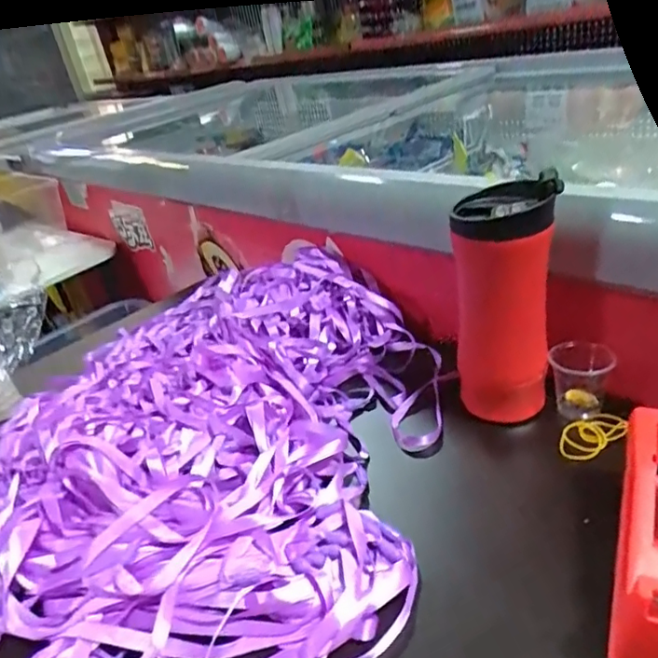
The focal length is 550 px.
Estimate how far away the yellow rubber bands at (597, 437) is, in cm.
44.1
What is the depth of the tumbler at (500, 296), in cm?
44.2
